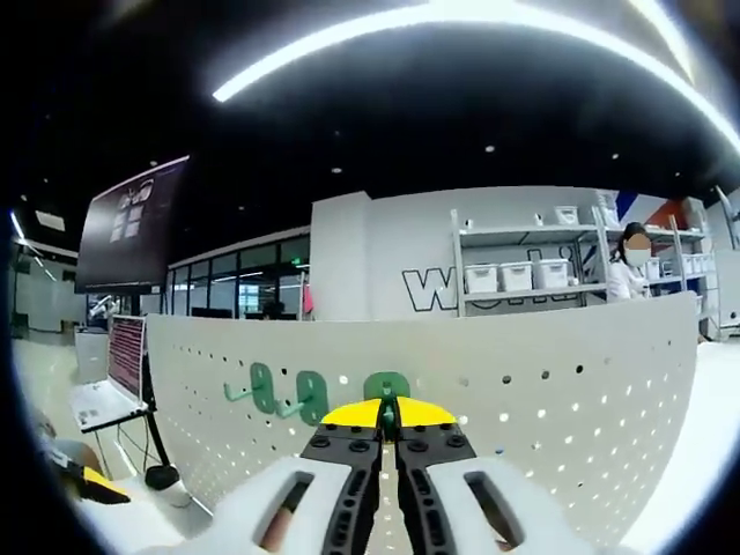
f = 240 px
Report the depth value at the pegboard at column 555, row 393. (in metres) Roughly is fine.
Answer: 0.1 m.
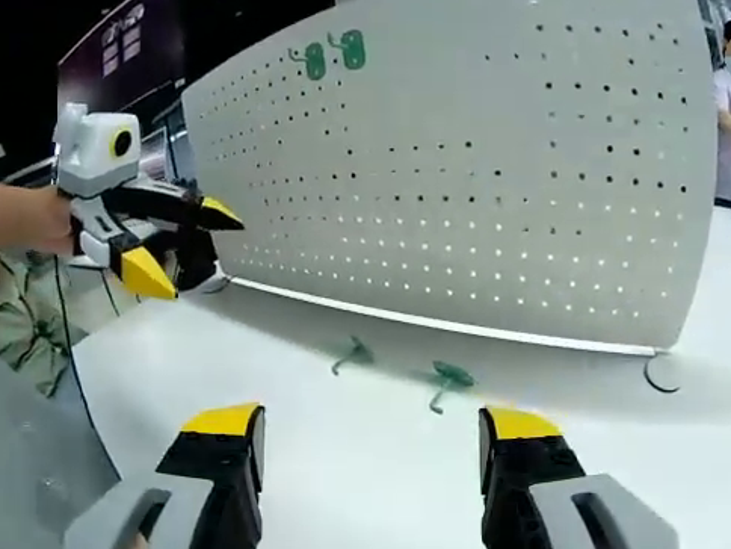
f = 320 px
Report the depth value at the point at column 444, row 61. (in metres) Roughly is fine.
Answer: 0.2 m.
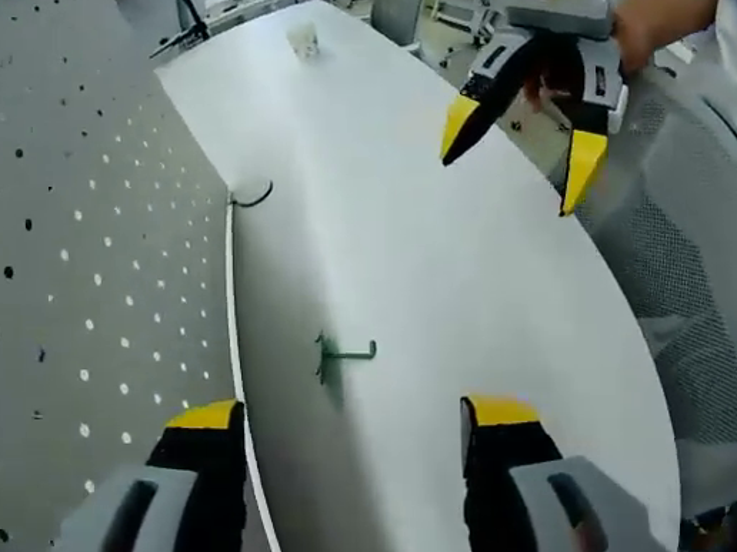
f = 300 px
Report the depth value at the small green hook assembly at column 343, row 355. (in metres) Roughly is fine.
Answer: 0.2 m.
